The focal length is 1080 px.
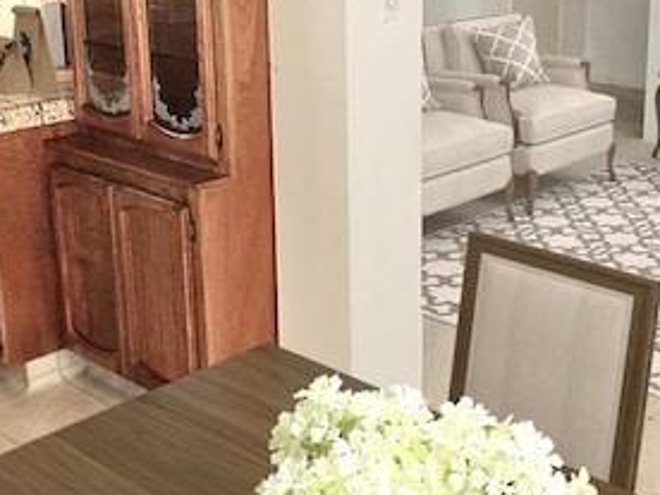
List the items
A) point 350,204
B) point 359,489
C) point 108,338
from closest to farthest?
1. point 359,489
2. point 350,204
3. point 108,338

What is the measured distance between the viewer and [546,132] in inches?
212

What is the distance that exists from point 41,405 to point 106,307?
411 millimetres

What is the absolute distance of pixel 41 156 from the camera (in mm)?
3679

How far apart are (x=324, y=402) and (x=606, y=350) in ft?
2.58

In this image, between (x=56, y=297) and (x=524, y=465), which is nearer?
(x=524, y=465)

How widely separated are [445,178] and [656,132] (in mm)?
2276

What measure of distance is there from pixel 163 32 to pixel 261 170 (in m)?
0.51

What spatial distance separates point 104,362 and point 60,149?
27.9 inches

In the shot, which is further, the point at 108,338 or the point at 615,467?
the point at 108,338

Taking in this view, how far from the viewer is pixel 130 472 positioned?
1.80 meters

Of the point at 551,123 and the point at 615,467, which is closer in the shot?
the point at 615,467

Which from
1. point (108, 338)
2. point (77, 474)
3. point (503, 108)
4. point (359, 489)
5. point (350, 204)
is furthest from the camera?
point (503, 108)

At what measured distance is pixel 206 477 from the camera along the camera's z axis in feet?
5.85

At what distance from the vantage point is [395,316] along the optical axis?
332 cm

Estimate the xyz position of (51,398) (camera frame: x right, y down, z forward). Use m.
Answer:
(-0.91, 0.49, 3.79)

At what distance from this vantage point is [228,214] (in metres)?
3.22

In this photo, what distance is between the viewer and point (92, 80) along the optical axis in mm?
3619

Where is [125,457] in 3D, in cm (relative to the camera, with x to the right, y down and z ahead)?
(-32, 34, 185)

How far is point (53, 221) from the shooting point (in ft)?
12.2

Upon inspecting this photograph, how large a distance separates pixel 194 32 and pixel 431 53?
275cm

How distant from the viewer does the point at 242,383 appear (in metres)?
2.07

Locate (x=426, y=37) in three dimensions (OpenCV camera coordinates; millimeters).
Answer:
(510, -1115, 5630)
